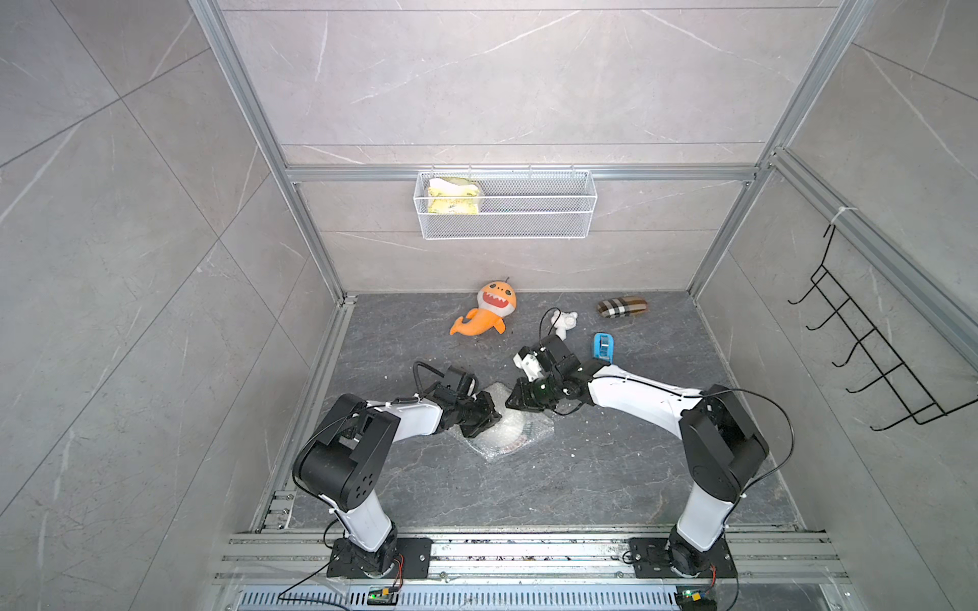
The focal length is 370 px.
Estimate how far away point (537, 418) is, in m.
0.92
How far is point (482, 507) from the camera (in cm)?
81.7
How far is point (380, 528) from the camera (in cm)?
62.8
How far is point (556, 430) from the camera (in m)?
0.92
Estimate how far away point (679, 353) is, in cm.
108.1
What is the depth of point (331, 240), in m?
1.11
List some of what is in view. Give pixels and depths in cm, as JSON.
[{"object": "plaid brown pouch", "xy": [617, 306], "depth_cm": 114.4}, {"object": "aluminium mounting rail", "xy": [274, 559], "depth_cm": 76.5}, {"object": "orange shark plush toy", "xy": [496, 300], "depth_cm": 109.5}]
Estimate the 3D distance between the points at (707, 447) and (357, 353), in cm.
91.0
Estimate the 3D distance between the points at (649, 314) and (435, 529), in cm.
85.9
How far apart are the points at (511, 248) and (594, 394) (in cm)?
61.5
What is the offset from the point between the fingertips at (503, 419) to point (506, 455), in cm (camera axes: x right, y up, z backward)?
0.6, -6.9, 6.0
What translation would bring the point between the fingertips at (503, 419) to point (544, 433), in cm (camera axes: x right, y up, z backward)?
10.1, -2.7, 2.6
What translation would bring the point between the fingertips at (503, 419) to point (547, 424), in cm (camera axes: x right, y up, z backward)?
11.1, -1.4, -0.4
